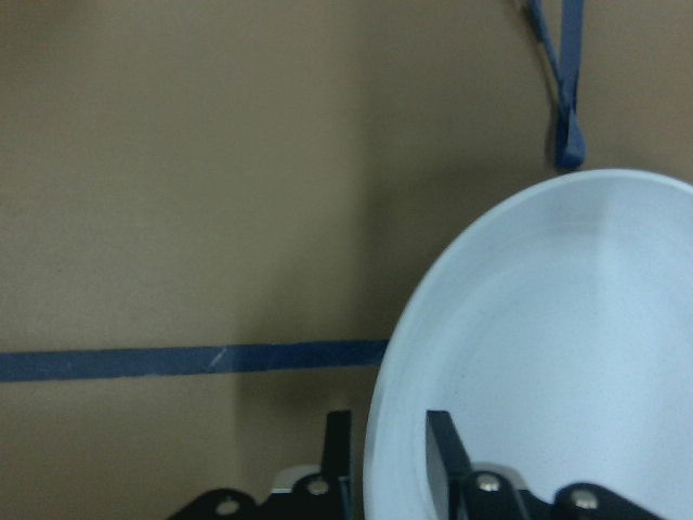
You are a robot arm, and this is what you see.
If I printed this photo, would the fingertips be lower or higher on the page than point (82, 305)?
Lower.

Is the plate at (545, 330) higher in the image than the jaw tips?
Yes.

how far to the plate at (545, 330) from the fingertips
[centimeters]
9 centimeters.

